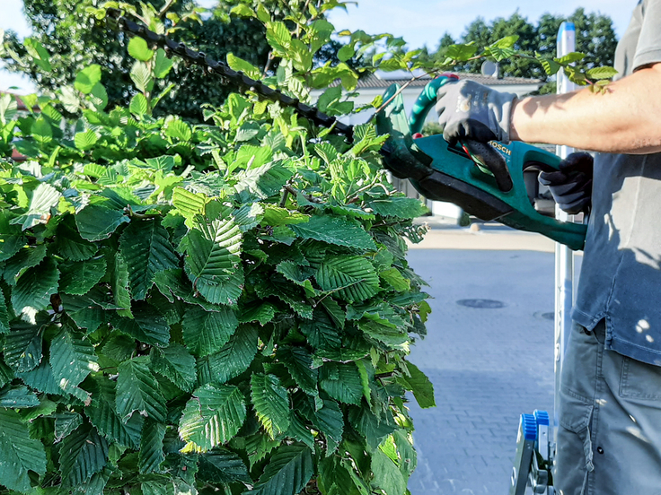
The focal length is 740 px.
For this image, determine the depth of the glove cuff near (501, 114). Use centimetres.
129.2 centimetres
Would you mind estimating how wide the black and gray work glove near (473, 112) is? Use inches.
3.9 inches
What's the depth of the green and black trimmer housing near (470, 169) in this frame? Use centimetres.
141.8 centimetres
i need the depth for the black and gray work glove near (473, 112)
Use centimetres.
128.0 centimetres
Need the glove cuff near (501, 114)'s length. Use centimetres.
8.9 centimetres
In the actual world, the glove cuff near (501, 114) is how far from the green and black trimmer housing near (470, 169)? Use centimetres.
15.5 centimetres
